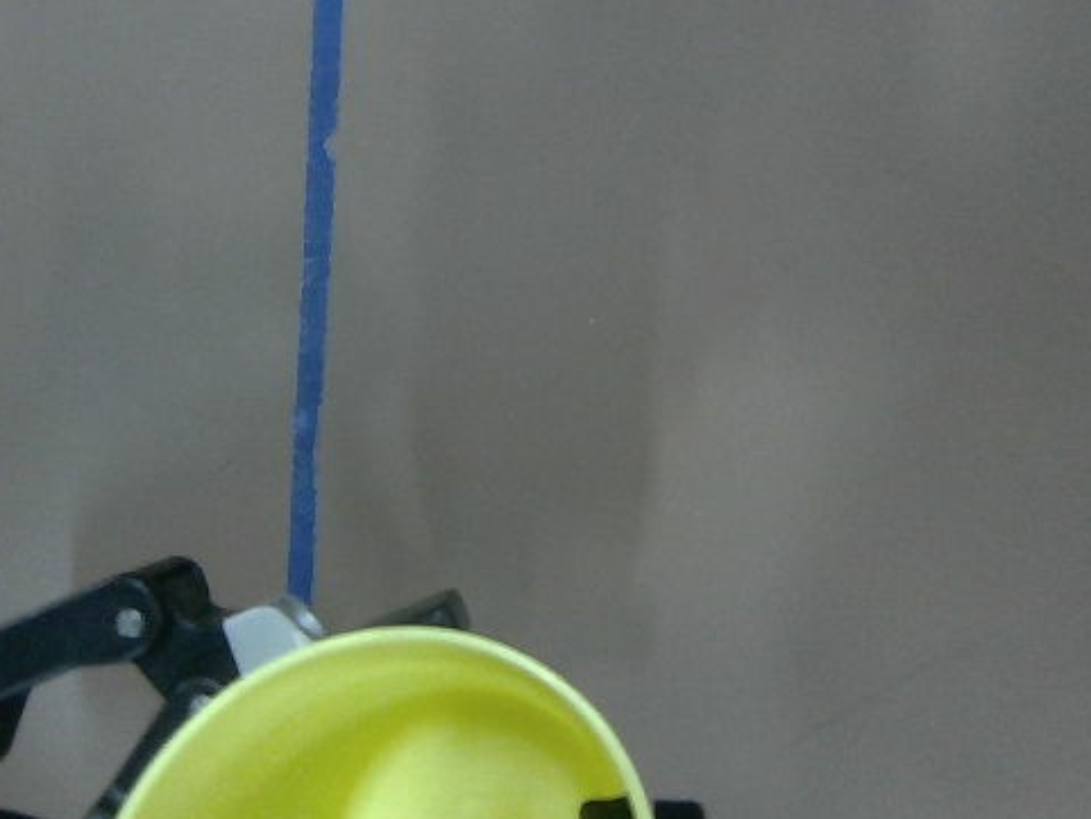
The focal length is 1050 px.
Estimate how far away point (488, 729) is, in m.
0.19
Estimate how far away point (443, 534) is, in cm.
29.9
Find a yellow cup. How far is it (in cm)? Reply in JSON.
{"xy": [404, 733], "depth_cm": 19.2}
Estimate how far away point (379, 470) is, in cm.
30.5
